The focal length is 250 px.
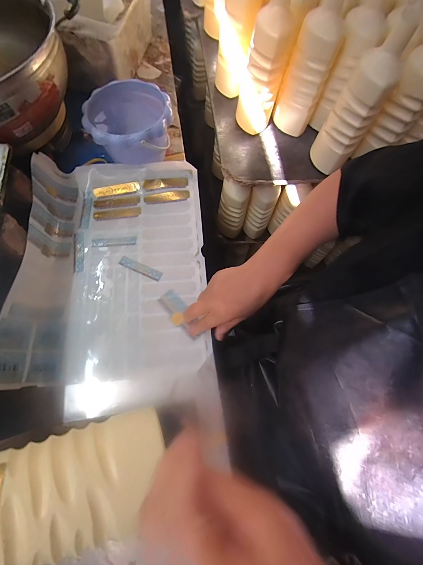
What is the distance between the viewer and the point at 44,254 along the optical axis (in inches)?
16.89

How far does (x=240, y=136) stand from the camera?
55.5cm

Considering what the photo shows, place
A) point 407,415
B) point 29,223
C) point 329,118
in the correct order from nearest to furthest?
point 407,415
point 29,223
point 329,118

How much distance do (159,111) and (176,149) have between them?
0.295 feet

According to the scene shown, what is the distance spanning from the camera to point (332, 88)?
49.7 cm

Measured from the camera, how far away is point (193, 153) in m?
1.08

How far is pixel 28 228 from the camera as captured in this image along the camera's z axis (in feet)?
1.29

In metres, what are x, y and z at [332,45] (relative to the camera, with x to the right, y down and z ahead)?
(0.199, -0.390, 0.409)

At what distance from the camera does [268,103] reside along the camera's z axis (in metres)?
0.49

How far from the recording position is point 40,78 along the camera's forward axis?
14.78 inches

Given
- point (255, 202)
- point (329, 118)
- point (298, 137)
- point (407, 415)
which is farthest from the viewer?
point (255, 202)

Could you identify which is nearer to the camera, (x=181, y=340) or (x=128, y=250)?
(x=181, y=340)

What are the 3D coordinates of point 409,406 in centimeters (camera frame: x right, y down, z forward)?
(14.7, 9.2, 18.6)

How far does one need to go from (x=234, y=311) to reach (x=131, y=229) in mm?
268

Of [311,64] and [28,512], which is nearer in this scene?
[28,512]

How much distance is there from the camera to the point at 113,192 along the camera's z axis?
1.668 feet

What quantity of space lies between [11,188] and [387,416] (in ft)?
1.76

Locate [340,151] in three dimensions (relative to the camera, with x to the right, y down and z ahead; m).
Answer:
(0.243, -0.247, 0.469)

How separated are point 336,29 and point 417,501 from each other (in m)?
0.59

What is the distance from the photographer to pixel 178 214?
495 millimetres

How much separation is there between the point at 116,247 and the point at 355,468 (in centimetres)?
45.3

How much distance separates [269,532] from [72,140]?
69.7 centimetres

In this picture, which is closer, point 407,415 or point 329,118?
point 407,415
